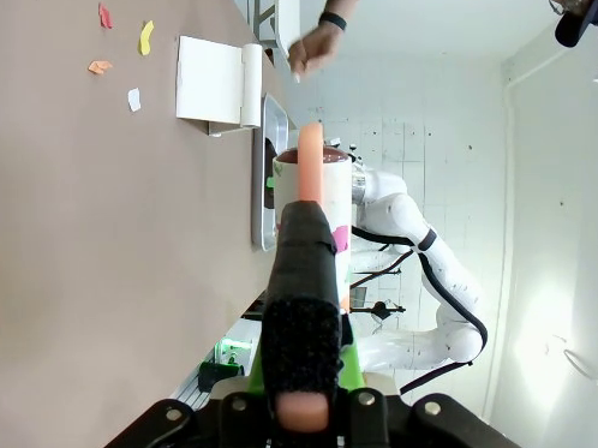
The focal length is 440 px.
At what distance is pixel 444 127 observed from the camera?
394.1 centimetres

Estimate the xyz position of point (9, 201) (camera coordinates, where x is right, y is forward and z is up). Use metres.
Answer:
(-0.176, 0.224, 0.013)

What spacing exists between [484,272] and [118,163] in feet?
13.107

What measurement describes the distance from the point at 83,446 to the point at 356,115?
4.091 metres

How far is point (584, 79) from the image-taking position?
230.2cm

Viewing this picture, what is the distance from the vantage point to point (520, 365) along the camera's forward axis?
3180mm

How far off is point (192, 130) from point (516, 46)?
379.6 cm

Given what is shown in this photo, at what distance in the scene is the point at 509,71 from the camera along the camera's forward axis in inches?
143.87

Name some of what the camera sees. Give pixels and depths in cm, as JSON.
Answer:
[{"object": "table", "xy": [45, 215], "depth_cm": 26.2}]

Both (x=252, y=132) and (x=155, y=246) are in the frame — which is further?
(x=252, y=132)

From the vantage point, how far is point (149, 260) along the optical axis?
434mm

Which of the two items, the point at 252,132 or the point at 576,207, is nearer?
the point at 252,132

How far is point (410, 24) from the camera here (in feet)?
11.407

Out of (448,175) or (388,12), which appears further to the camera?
(448,175)

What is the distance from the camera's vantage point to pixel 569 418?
87.20 inches

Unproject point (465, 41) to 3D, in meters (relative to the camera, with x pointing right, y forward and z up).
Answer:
(1.521, 3.514, 1.625)

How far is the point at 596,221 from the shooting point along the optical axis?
7.303 ft

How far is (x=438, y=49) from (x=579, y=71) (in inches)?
65.45
